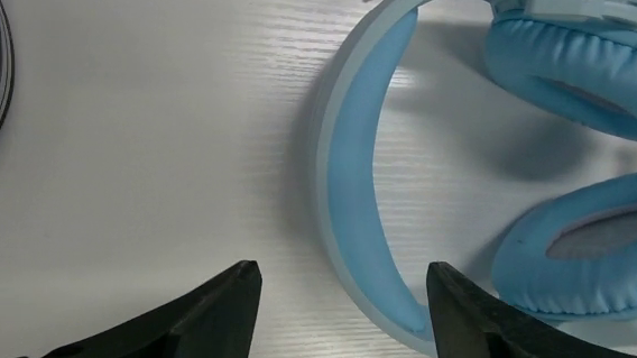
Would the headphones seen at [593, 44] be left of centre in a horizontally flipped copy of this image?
yes
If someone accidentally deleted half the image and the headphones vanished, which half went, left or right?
right
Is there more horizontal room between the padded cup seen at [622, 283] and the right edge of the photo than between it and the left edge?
no
